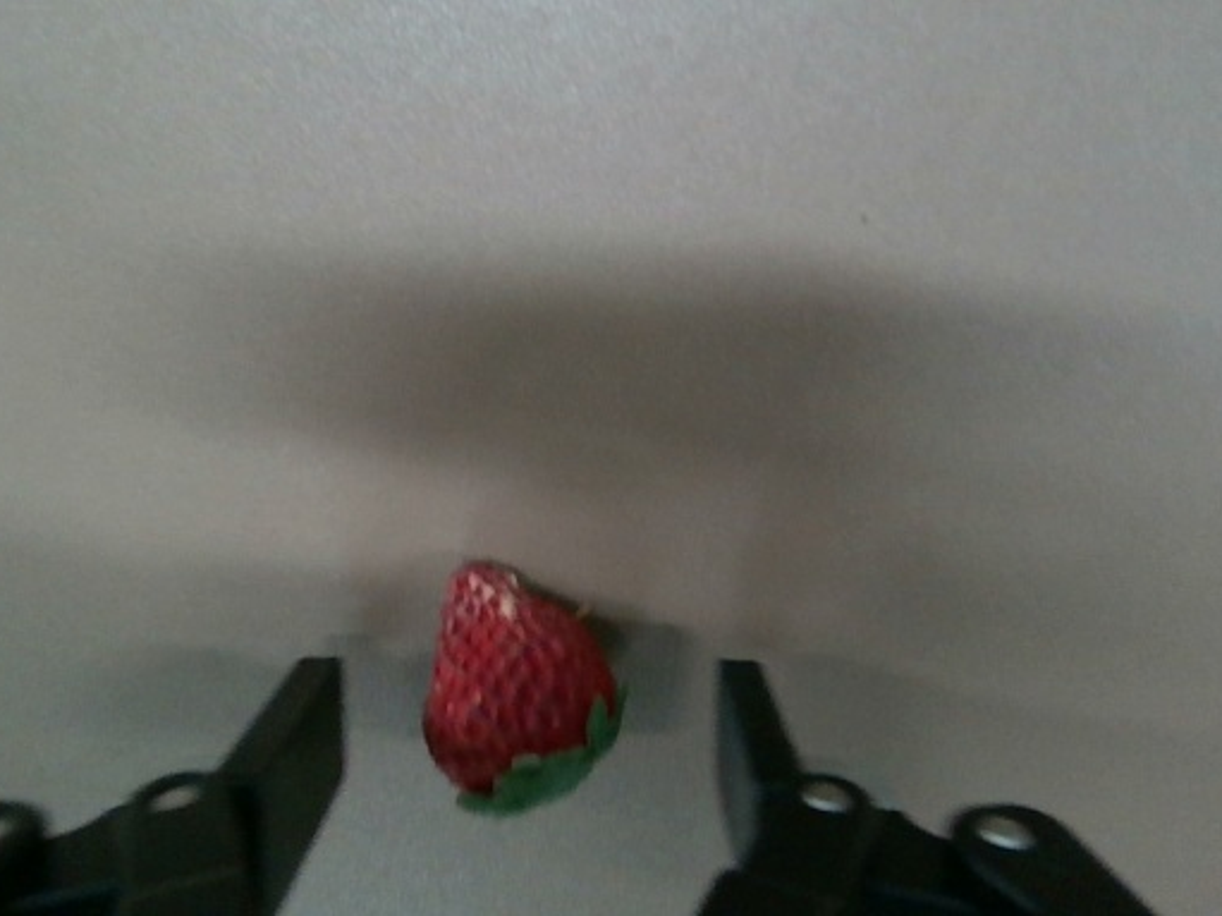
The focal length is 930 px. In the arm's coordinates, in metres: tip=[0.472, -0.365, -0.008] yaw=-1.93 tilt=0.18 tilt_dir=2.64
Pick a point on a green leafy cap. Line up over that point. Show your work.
Green leafy cap: pixel (536, 783)
Spot straight below the gripper: (528, 702)
Gap right in the image ≈ 0.004 m
Gap up in the image ≈ 0.005 m, ignoring height (the point only appears below the landing spot because of the viewpoint)
Image right, in the arm's axes = (cos(yaw), sin(yaw)) = (cos(-1.93), sin(-1.93)) = (-0.352, -0.936)
Image up, in the arm's axes = (-sin(yaw), cos(yaw)) = (0.936, -0.352)
Move = gap right × image right + gap up × image up = 0.004 × (-0.352, -0.936) + 0.005 × (0.936, -0.352) = (0.003, -0.006) m
Target = tip + move = (0.472, -0.365) + (0.003, -0.006) = (0.475, -0.371) m
Distance to move = √(0.003² + (-0.006)²) = 0.007 m
Lined up to begin with (within 0.02 m)? 0.007 < 0.02, so yes
